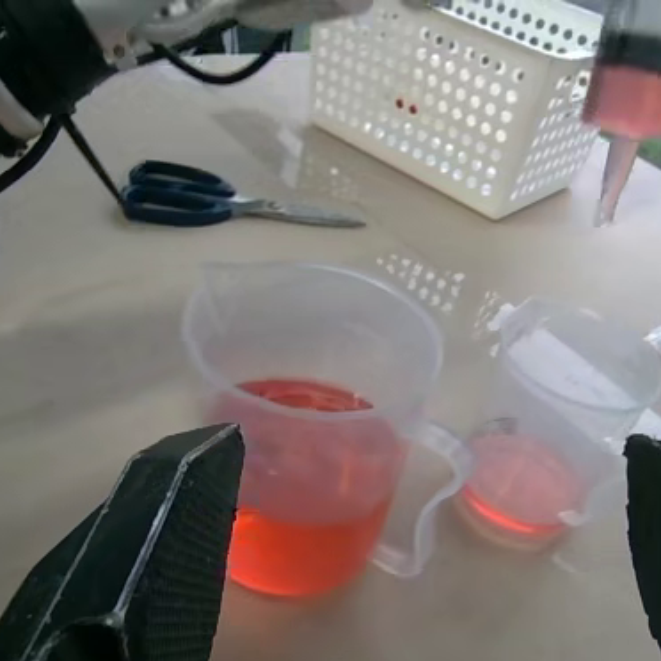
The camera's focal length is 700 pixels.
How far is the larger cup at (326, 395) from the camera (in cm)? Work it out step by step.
Real span: about 12.6 cm
Endpoints: (301, 266), (360, 571)
Span in pixels = sqrt((360 - 301)^2 + (571 - 266)^2) = 311 px
Distance from the camera = focal length * real span / span in pixels = 700 * 12.6 / 311 = 28.4 cm
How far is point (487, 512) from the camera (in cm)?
33.0
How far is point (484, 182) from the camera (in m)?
0.537
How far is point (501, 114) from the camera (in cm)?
50.4
